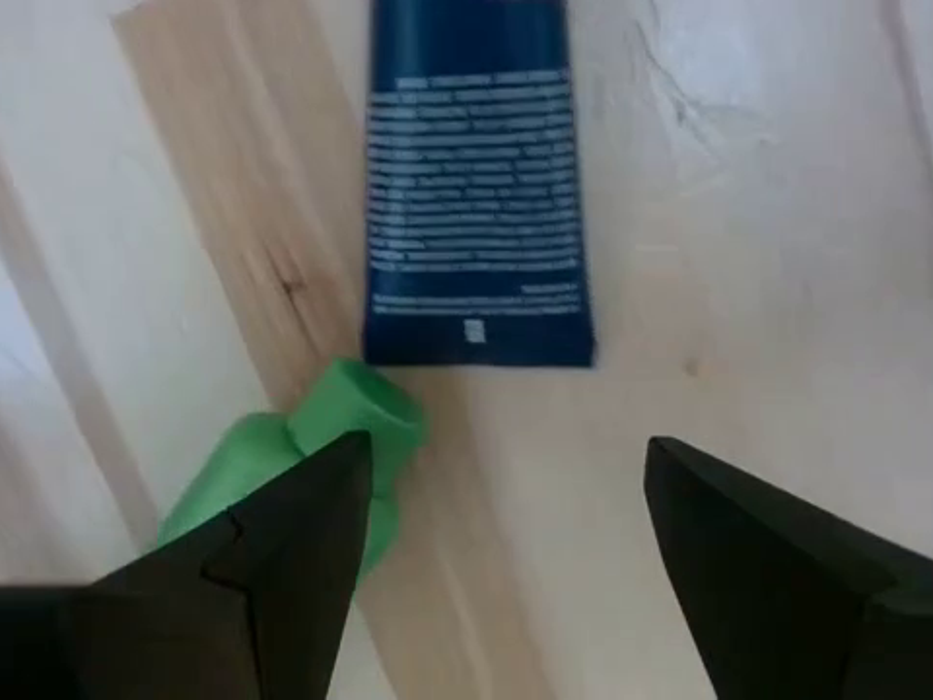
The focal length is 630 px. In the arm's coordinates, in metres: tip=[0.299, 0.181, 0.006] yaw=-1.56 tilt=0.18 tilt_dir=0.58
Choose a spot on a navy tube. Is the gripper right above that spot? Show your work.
Navy tube: pixel (475, 195)
Where the gripper would land: (512, 424)
Offset right in the picture ≈ -0.007 m
Offset up in the picture ≈ 0.045 m
Picture right, in the arm's axes = (cos(yaw), sin(yaw)) = (cos(-1.56), sin(-1.56)) = (0.011, -1.000)
Picture up, in the arm's axes = (-sin(yaw), cos(yaw)) = (1.000, 0.011)
Move = offset right × picture right + offset up × picture up = -0.007 × (0.011, -1.000) + 0.045 × (1.000, 0.011) = (0.045, 0.007) m
Target = tip + move = (0.299, 0.181) + (0.045, 0.007) = (0.344, 0.188) m
Distance to move = √(0.045² + 0.007²) = 0.046 m
Lined up (within 0.02 m)? 0.046 ≥ 0.02, so no
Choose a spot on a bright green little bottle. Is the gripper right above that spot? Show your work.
Bright green little bottle: pixel (240, 467)
Where the gripper would land: (512, 424)
Offset right in the picture ≈ -0.049 m
Offset up in the picture ≈ -0.003 m
Picture right, in the arm's axes = (cos(yaw), sin(yaw)) = (cos(-1.56), sin(-1.56)) = (0.011, -1.000)
Picture up, in the arm's axes = (-sin(yaw), cos(yaw)) = (1.000, 0.011)
Move = offset right × picture right + offset up × picture up = -0.049 × (0.011, -1.000) + (-0.003) × (1.000, 0.011) = (-0.004, 0.049) m
Target = tip + move = (0.299, 0.181) + (-0.004, 0.049) = (0.295, 0.230) m
Distance to move = √((-0.004)² + 0.049²) = 0.049 m
Lined up (within 0.02 m)? 0.049 ≥ 0.02, so no
